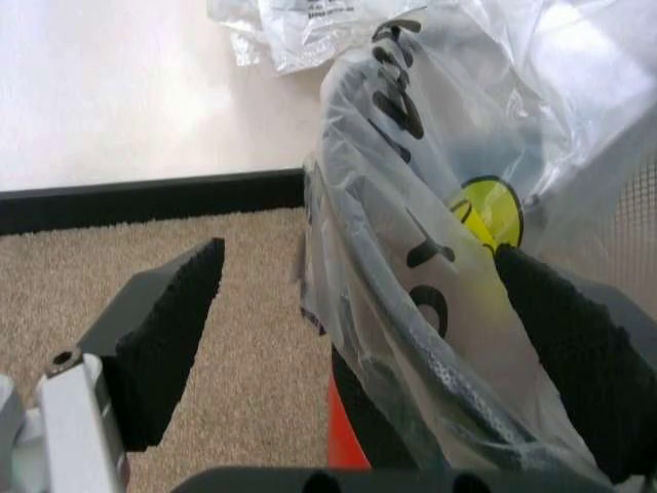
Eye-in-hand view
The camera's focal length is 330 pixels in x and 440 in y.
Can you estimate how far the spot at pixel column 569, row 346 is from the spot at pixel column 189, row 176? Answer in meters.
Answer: 0.482 meters.
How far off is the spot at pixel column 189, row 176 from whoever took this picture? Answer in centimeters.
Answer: 47.9 centimeters.
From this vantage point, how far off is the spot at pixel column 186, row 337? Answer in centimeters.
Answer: 9.4 centimeters.
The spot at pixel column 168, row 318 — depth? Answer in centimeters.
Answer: 8.5 centimeters.
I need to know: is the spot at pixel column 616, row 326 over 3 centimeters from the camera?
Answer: Yes.
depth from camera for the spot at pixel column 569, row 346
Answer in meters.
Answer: 0.088 meters.
